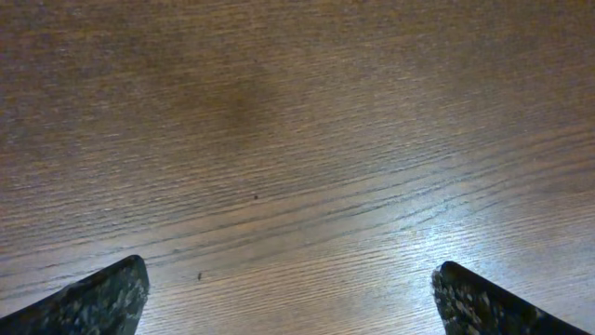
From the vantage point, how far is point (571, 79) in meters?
0.16

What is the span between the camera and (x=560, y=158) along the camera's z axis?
17.0 centimetres

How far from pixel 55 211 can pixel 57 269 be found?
2.9 cm

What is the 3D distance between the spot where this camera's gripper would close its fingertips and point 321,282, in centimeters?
7.6

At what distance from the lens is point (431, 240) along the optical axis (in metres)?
0.17

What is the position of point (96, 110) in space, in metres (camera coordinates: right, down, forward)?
(-0.087, -0.025, 0.128)

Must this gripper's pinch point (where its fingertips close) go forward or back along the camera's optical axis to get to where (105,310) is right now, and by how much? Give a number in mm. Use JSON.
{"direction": "back", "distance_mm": 22}

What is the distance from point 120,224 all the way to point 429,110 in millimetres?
159

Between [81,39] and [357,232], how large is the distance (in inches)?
6.01

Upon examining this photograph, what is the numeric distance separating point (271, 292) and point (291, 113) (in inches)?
3.74

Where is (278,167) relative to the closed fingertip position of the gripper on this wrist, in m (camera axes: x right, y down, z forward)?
(-0.009, -0.034, 0.051)

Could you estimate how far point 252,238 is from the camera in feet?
0.50

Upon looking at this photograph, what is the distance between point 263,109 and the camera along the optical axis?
139mm

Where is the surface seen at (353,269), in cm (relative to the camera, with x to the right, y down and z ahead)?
(3.0, 5.5, 16.6)

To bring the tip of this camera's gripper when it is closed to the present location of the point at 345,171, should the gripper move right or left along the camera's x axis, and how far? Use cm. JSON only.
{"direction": "right", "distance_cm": 2.5}

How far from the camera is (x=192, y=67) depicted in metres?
0.13

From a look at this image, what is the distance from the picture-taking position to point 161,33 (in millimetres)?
125

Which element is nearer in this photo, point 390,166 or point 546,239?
point 390,166

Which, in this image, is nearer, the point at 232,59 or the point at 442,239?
the point at 232,59

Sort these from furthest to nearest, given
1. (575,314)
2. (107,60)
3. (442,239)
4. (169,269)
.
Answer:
(575,314)
(442,239)
(169,269)
(107,60)

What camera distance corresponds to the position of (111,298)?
0.07 m

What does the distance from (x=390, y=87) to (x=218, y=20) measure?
8.3cm

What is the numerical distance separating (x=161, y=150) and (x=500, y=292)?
133mm

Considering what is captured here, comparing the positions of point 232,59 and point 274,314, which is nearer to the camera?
point 232,59

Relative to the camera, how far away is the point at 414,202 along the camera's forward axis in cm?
16.2

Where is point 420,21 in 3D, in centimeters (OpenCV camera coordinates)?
(5.7, -6.9, 14.1)

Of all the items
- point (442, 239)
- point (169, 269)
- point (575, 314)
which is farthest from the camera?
point (575, 314)
